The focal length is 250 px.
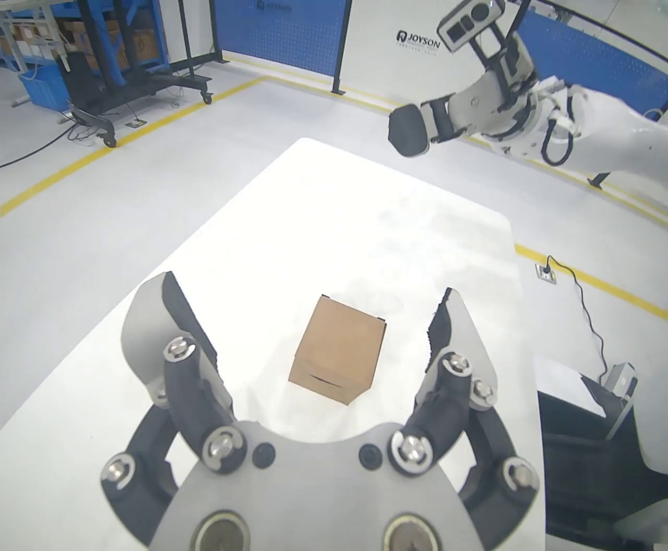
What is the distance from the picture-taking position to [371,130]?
2.244 metres

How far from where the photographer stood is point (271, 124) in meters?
2.032

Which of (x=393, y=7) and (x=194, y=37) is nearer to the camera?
(x=393, y=7)

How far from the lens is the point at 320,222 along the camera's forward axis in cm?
48.9

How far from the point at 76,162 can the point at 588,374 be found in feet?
9.818

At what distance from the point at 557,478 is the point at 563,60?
3009 mm

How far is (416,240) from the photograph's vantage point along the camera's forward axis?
0.507 metres

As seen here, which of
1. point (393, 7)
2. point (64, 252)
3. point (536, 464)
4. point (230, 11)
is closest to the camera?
point (536, 464)

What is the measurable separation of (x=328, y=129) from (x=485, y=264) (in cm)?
208.0

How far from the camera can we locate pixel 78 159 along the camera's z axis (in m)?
1.441

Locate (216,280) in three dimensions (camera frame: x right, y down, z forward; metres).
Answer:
(-0.152, 0.002, 0.369)

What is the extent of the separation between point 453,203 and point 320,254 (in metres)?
0.402

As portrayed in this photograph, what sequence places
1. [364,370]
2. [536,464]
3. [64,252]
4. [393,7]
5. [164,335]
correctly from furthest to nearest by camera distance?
[393,7] > [64,252] > [536,464] > [364,370] > [164,335]

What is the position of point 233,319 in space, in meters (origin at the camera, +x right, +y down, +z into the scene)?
(-0.116, 0.053, 0.338)

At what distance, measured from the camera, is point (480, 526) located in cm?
5.4

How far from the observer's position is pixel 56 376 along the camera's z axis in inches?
9.86

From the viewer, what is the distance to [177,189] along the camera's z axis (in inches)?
54.95

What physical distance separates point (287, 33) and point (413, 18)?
4.149ft

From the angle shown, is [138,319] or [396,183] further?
[396,183]

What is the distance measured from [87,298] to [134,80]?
194.6 cm

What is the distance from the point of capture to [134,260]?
1.079 meters

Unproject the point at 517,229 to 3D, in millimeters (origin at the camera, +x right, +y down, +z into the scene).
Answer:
(1350, -341, 1646)

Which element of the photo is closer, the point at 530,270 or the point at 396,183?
the point at 396,183
